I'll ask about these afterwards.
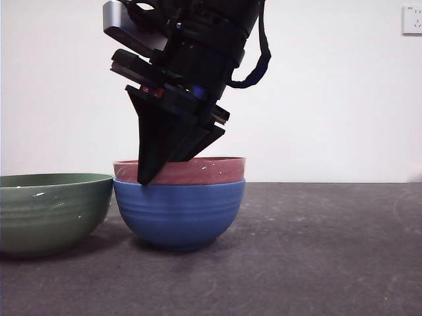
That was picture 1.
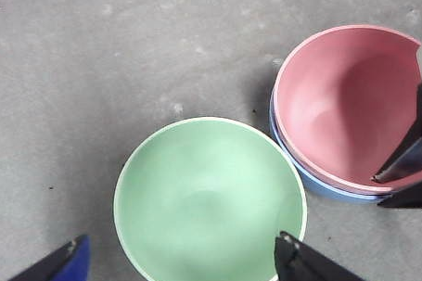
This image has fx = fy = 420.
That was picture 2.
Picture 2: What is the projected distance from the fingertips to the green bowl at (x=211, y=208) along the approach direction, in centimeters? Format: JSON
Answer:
{"estimate_cm": 24.2}
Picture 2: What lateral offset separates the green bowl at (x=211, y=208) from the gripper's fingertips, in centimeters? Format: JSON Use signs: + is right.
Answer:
{"right_cm": 2.6}
